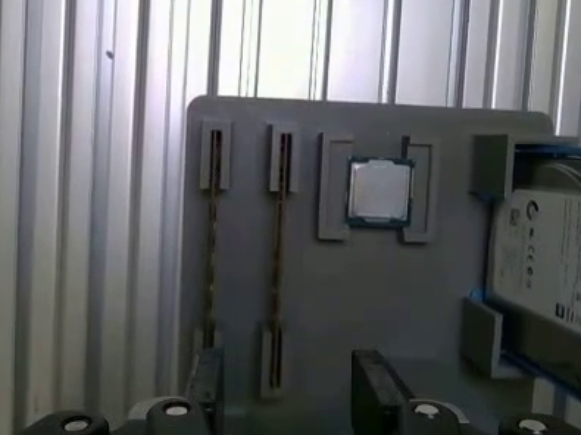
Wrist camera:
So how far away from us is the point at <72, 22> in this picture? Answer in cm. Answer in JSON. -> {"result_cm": 30.1}
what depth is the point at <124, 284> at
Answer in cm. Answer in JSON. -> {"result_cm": 32.2}
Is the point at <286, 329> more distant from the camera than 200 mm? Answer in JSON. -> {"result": true}
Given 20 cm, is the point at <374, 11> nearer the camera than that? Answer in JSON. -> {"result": false}
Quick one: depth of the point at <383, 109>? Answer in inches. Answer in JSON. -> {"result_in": 12.6}
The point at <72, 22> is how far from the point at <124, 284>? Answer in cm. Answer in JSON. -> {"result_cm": 14.7}
